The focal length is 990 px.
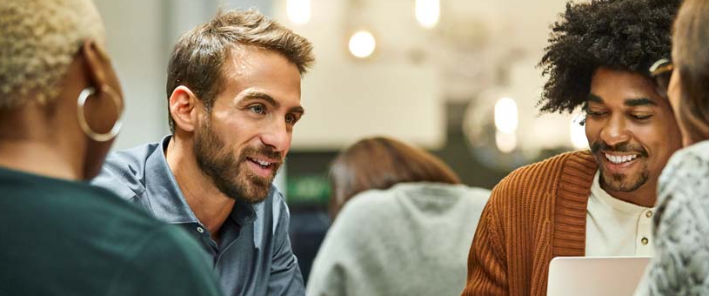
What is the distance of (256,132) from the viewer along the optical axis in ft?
6.99

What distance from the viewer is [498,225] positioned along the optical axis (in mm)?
2117

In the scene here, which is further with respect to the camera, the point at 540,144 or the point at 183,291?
the point at 540,144

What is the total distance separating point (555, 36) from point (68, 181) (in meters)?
1.31

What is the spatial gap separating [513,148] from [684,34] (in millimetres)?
3785

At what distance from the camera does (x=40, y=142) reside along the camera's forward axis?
1311mm

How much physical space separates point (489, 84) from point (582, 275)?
155 inches

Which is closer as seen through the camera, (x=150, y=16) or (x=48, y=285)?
(x=48, y=285)

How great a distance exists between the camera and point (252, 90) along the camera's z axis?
2140 mm

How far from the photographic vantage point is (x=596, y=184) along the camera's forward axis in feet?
7.01

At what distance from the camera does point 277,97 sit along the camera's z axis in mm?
2148

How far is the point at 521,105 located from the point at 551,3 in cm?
58

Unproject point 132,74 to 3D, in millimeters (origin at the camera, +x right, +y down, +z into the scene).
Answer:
(-983, -326, 4415)

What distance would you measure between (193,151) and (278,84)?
24 centimetres

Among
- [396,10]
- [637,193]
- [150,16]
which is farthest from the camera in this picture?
[396,10]

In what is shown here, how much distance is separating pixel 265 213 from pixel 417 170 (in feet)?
4.03

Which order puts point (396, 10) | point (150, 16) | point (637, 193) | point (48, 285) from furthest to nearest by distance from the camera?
point (396, 10), point (150, 16), point (637, 193), point (48, 285)

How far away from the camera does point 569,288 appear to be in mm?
1796

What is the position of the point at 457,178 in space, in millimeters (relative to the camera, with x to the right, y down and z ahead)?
(360, 108, 3454)

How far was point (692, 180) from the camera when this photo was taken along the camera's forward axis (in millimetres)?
1358

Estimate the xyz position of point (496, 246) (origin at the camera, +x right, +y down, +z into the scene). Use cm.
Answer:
(30, 21, 210)

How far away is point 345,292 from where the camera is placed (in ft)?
10.6

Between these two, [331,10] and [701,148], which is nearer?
[701,148]
